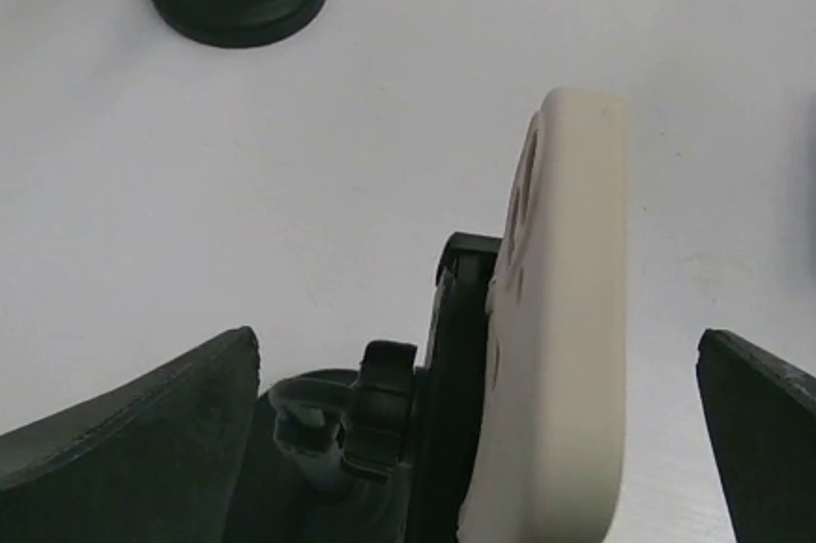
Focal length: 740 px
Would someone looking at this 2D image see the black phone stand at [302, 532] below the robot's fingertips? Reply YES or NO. YES.
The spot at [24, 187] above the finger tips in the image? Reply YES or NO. YES.
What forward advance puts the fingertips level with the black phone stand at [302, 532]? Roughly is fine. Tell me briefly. 0.03 meters forward.
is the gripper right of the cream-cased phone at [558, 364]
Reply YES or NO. NO
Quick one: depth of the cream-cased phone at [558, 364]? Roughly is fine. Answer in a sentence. It's roughly 0.10 meters from the lens.
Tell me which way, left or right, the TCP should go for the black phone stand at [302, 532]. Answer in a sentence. For the black phone stand at [302, 532], it's left.
